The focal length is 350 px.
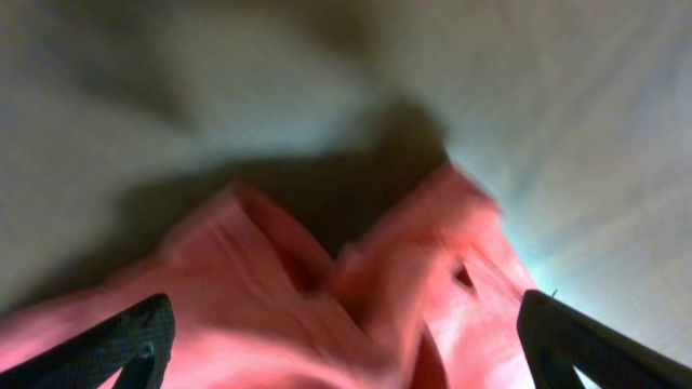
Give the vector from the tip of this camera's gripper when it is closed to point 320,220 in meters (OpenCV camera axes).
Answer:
(-0.010, -0.023, 0.060)

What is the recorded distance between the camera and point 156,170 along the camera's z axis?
0.135 metres

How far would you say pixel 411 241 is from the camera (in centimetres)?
14.7

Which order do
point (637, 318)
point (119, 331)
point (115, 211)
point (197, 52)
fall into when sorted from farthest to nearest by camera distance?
point (637, 318), point (115, 211), point (197, 52), point (119, 331)

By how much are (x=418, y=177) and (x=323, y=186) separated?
41 millimetres

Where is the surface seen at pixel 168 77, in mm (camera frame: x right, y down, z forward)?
(-61, -40, 121)

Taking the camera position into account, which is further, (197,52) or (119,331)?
(197,52)

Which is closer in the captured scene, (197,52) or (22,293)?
(197,52)

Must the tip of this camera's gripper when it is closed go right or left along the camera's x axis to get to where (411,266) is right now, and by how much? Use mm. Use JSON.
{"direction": "right", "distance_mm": 28}

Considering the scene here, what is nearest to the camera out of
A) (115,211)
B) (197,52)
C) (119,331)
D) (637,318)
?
(119,331)

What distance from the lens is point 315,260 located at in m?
0.153

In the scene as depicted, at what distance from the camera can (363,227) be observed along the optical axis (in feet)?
0.523

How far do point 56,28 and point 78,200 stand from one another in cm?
6.3

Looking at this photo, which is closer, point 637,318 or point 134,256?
point 134,256

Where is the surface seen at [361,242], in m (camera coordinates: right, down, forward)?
(0.009, 0.023, 0.163)

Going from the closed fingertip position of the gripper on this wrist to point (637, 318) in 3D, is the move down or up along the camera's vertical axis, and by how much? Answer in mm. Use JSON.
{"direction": "down", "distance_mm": 43}

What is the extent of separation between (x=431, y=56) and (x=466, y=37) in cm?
1.4

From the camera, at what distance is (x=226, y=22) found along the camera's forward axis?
11.6cm

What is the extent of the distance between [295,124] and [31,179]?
10.1 cm

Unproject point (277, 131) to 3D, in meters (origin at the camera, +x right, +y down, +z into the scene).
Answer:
(-0.025, -0.024, 0.135)

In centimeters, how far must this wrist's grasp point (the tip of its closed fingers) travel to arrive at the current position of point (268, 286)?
5.6

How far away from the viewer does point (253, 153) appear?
0.451 feet

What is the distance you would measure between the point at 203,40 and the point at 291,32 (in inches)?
1.17

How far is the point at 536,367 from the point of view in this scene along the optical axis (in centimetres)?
8.4

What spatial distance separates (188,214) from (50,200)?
51 mm

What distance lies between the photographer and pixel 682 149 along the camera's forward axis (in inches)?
6.44

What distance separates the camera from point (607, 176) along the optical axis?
0.164 meters
